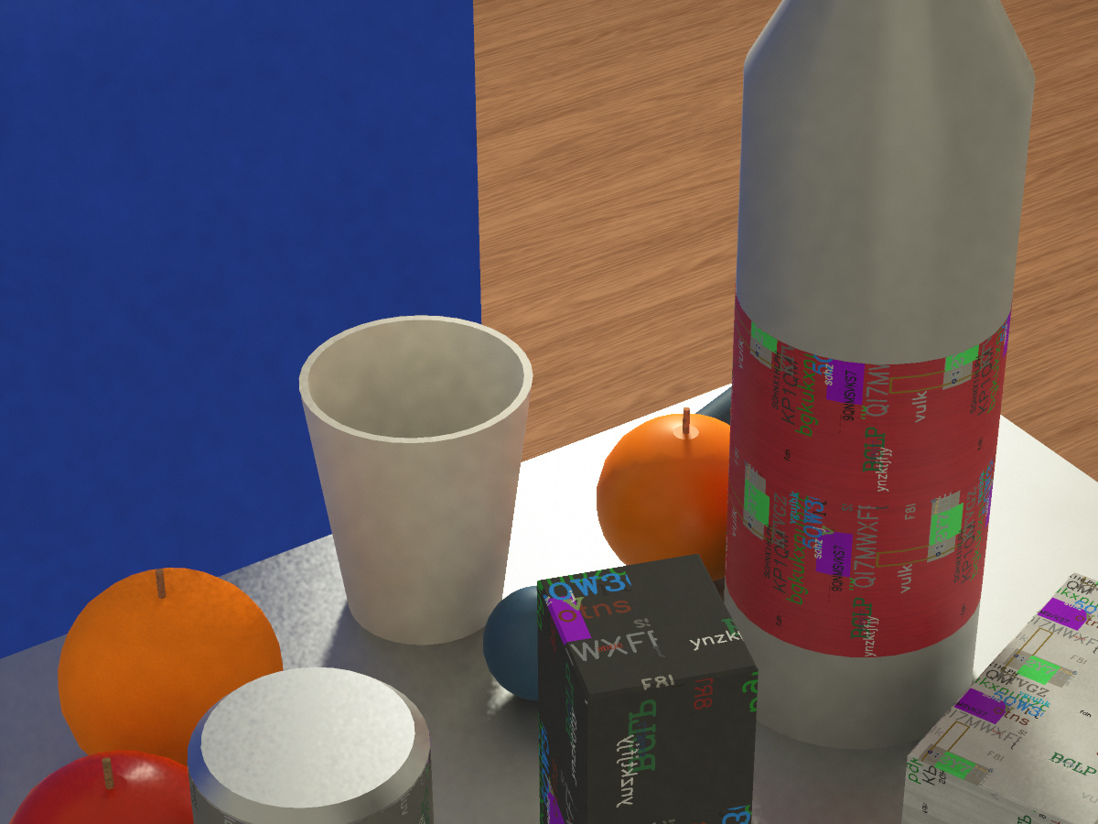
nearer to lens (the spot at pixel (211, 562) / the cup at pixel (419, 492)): the cup at pixel (419, 492)
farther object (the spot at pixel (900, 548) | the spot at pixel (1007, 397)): the spot at pixel (1007, 397)
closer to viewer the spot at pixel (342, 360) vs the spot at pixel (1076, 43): the spot at pixel (342, 360)
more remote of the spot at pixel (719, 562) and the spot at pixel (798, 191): the spot at pixel (719, 562)
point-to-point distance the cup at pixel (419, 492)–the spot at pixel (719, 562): 12 cm
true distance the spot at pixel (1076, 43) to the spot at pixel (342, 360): 257 cm
